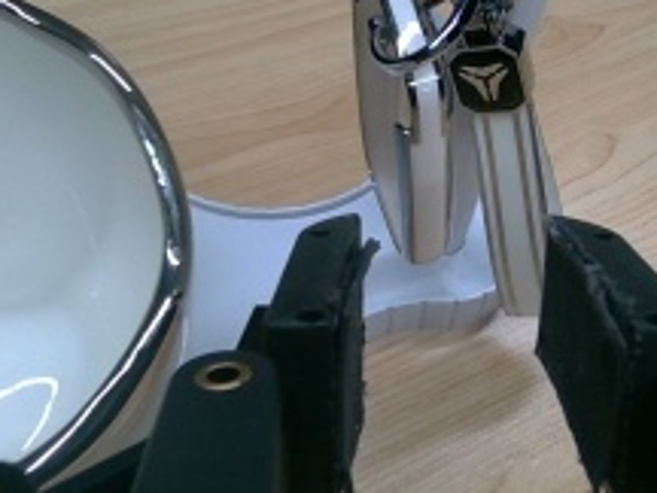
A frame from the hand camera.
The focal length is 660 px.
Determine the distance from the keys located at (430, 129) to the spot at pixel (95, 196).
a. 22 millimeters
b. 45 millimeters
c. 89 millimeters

c.

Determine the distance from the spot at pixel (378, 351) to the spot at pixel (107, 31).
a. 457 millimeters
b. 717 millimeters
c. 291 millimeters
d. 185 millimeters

d.

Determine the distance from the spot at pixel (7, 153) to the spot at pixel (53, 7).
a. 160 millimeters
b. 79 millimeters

a.

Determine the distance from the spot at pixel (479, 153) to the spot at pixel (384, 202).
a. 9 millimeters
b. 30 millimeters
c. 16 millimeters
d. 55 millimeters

b.

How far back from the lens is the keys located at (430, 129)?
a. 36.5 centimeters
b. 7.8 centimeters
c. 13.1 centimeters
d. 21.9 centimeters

c.

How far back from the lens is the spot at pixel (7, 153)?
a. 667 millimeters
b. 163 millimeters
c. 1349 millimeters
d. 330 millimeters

b.

